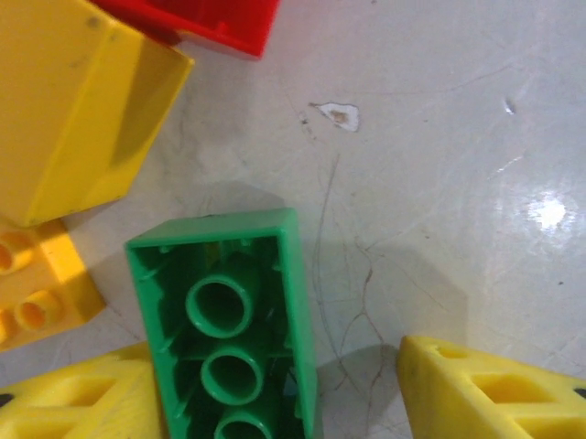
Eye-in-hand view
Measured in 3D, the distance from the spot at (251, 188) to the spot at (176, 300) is 3.1 cm.
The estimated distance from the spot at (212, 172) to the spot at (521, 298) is 8.0 cm.
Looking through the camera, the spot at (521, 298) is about 8.5 cm away.
